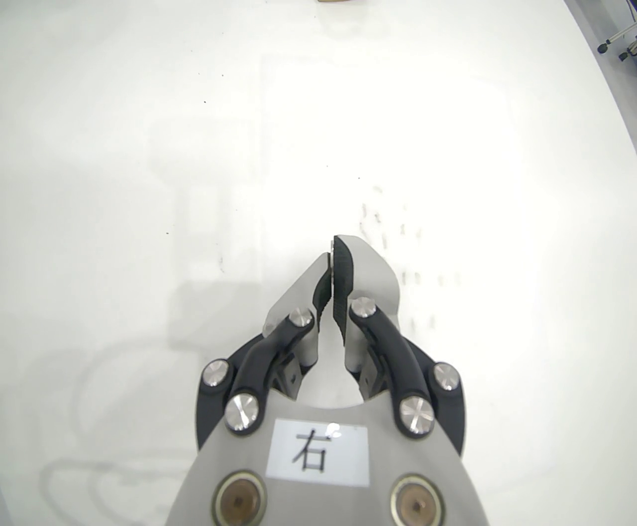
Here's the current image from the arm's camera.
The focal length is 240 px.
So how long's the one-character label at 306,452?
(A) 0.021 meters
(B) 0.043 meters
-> (A)
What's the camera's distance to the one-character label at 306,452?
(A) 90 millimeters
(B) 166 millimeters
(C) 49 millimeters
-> (C)
